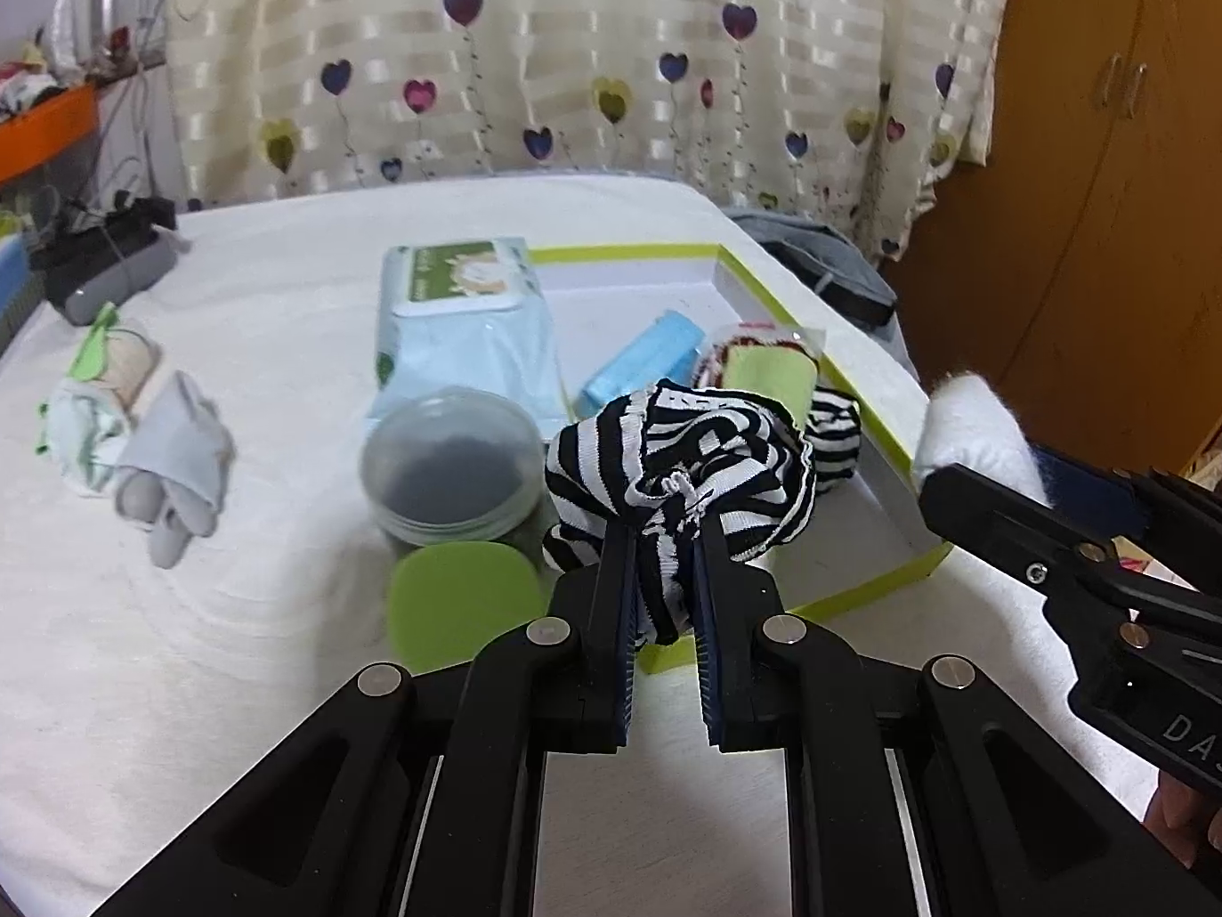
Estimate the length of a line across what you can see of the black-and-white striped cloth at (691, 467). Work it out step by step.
Actual size ≈ 4.8 cm
Endpoints: (630, 396), (764, 551)
Apparent size = √((764 - 630)² + (551 - 396)²) = 205 px
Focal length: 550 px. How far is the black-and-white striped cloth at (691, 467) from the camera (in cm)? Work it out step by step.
Distance = focal length · actual size / apparent size = 550 · 4.8 / 205 = 12.9 cm
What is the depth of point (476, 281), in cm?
25.6
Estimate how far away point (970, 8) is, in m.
0.679
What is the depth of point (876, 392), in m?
0.346
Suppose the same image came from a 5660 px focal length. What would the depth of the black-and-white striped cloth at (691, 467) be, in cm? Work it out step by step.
Distance = focal length · actual size / apparent size = 5660 · 4.8 / 205 = 132.5 cm
